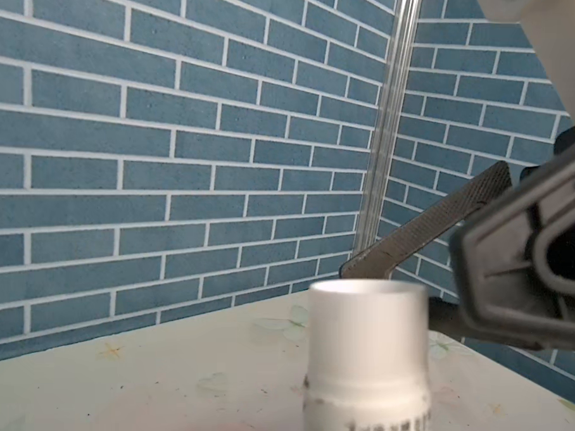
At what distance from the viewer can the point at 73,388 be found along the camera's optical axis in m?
0.49

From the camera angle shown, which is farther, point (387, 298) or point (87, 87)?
point (87, 87)

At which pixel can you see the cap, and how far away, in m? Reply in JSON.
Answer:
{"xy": [366, 321], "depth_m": 0.072}

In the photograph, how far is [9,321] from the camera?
54.6 centimetres

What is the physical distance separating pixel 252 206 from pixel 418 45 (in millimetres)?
421

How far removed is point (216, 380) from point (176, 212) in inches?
8.83

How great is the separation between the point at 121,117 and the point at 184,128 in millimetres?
77

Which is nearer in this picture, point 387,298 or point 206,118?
point 387,298

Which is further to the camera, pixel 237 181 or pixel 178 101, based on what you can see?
pixel 237 181

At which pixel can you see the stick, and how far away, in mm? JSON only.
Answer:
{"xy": [366, 427], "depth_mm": 70}

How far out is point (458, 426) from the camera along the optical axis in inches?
18.72

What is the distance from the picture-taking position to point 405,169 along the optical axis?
81.7 cm

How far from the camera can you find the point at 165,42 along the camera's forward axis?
562 millimetres

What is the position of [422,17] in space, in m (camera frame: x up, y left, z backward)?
(0.344, -0.255, -0.773)

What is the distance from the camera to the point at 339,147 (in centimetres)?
78.9

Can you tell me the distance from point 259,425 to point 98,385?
18.0 centimetres

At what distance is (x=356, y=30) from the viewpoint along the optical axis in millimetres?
741

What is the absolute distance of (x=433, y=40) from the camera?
75.5 cm

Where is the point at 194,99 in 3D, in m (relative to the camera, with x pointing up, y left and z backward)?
(0.142, 0.116, -0.602)
